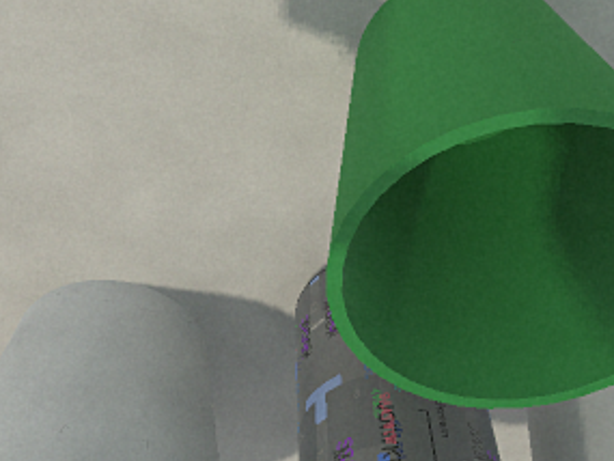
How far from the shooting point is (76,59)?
0.231 metres

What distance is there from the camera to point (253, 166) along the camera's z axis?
256 millimetres

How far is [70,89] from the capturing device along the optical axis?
9.35 inches

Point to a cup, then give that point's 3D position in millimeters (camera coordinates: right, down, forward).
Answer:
(518,212), at (53, -5, 228)

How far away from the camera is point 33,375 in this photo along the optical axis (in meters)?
0.247

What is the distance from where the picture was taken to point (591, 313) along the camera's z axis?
0.664 ft

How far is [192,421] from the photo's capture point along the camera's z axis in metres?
0.255

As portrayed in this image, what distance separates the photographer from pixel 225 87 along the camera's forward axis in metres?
0.238

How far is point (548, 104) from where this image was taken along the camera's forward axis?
0.494ft
